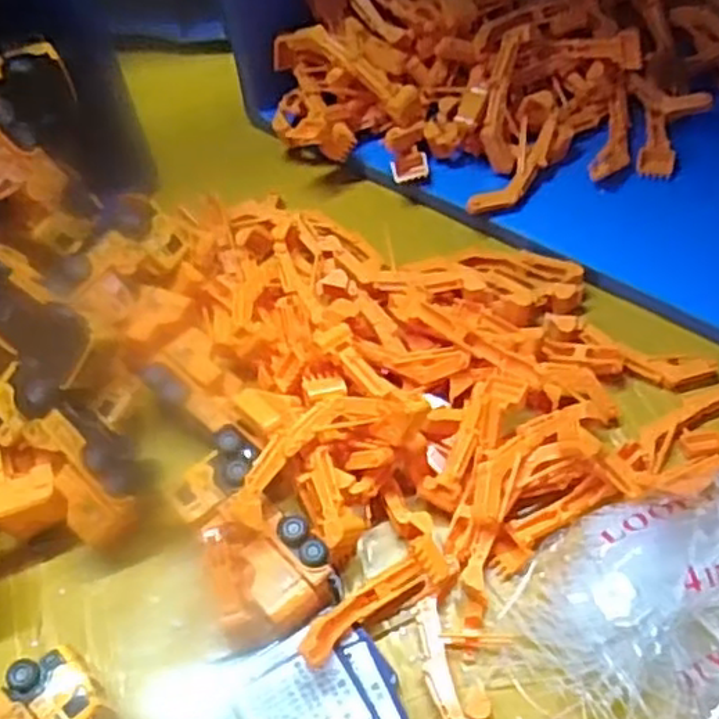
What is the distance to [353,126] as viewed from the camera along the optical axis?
23.02 inches

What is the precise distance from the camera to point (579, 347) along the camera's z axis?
19.58 inches

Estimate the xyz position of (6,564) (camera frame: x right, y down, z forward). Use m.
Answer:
(-0.191, 0.112, 0.456)

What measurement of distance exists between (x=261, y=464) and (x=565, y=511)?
0.166 metres

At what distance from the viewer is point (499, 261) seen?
21.39 inches

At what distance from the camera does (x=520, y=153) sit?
561 millimetres

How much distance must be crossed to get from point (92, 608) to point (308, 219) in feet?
0.894

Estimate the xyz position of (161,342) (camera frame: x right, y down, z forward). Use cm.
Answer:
(-11.5, -0.9, 49.7)

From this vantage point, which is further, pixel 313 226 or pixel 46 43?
pixel 313 226

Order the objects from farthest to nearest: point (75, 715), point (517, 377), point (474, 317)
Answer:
1. point (474, 317)
2. point (517, 377)
3. point (75, 715)

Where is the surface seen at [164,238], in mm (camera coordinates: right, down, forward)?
(-117, -71, 514)

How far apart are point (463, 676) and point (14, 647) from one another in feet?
0.757

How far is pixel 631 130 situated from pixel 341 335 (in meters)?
0.274

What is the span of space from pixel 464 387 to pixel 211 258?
18.1 centimetres

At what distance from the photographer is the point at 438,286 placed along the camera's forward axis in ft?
1.669

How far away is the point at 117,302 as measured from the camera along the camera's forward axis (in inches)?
19.19

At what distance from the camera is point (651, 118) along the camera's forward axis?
1.877ft

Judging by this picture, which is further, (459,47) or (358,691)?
(459,47)

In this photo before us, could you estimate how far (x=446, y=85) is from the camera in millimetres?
586

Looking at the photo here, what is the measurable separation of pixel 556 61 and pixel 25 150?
342 mm

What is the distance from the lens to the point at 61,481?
43.3cm

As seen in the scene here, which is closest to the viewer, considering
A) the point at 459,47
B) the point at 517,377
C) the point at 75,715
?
the point at 75,715
